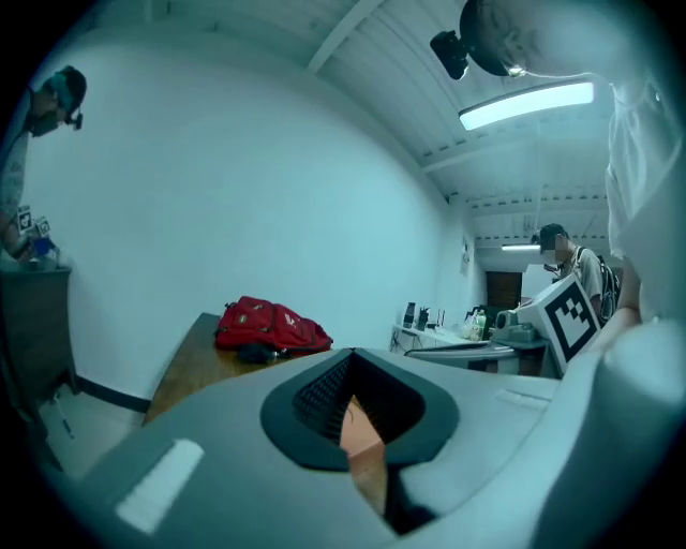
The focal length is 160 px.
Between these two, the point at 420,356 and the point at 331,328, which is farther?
the point at 331,328

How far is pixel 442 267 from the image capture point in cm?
229.3

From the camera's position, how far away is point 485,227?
3120 mm

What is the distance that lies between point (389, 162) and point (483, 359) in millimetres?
1803

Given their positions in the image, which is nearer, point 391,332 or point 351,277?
point 351,277

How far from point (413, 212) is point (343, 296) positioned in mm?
1268

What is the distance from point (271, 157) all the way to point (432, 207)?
2072 mm

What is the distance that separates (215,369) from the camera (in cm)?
32.6

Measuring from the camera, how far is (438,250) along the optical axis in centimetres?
217.7

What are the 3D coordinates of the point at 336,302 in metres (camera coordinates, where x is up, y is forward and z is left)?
(-0.207, 1.124, 0.067)

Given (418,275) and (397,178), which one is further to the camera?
(418,275)

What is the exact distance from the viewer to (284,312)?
0.688 meters

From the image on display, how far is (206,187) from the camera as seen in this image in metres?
0.610

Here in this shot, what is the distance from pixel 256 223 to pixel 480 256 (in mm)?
5389

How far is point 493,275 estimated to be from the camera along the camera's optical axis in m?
4.451

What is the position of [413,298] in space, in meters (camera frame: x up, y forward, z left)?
(-0.288, 1.761, -0.773)

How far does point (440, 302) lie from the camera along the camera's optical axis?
7.300 feet

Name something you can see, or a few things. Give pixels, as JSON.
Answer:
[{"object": "orange box", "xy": [359, 434]}]
